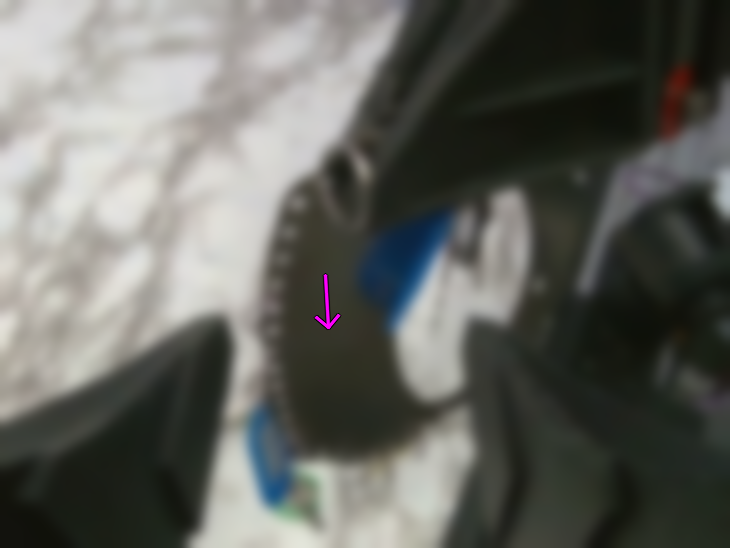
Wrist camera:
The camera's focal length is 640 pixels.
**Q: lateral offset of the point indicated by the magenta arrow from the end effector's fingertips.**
0.8 cm to the left.

